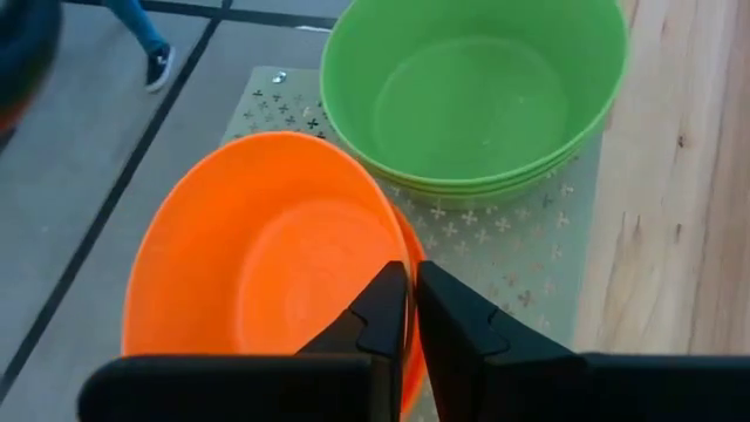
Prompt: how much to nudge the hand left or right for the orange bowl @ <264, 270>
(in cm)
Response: 5.7 cm to the left

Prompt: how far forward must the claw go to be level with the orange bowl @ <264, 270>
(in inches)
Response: 1.6 in

